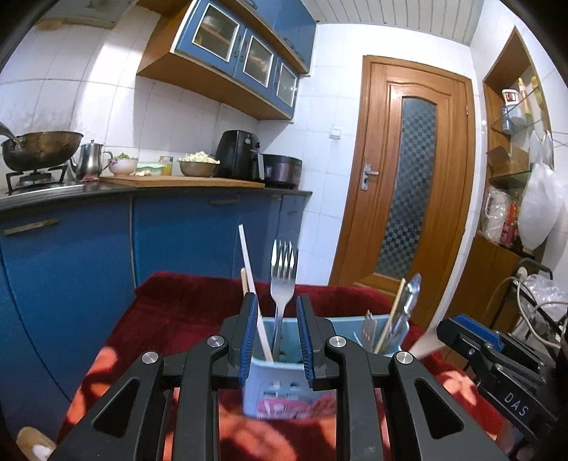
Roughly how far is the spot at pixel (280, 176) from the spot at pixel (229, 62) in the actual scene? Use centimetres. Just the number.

76.3

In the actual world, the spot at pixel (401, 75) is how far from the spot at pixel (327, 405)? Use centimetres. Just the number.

179.7

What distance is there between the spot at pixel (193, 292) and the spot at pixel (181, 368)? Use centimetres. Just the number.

37.6

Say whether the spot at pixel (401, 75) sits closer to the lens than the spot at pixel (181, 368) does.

No.

